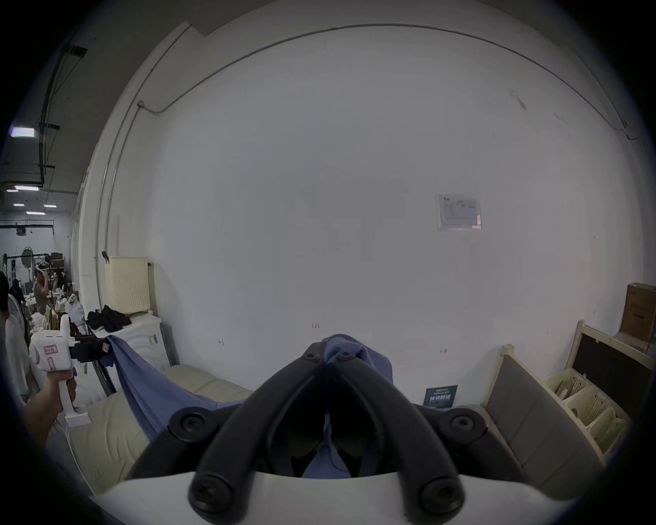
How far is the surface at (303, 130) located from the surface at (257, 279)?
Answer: The distance separating the surface at (303, 130) and the surface at (257, 279) is roughly 81.4 cm.
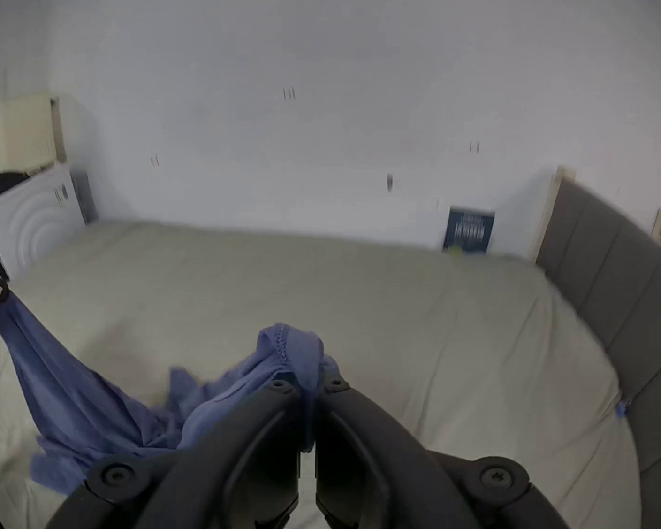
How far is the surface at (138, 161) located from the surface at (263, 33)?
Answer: The distance separating the surface at (138, 161) and the surface at (263, 33) is roughly 79.1 cm.
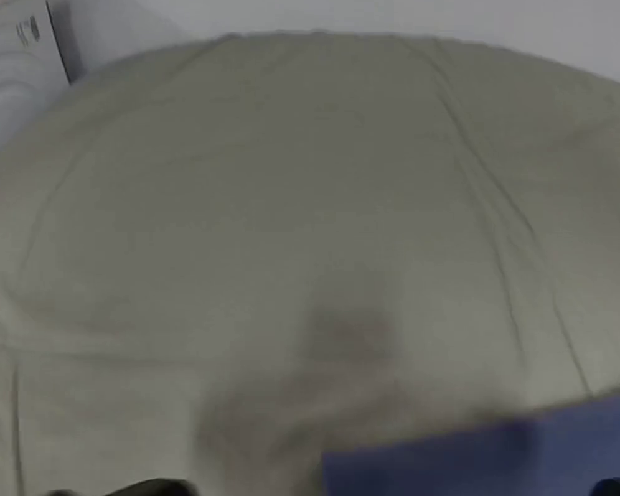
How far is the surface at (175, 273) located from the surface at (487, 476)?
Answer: The distance separating the surface at (175, 273) and the surface at (487, 476) is roughly 21.5 cm.
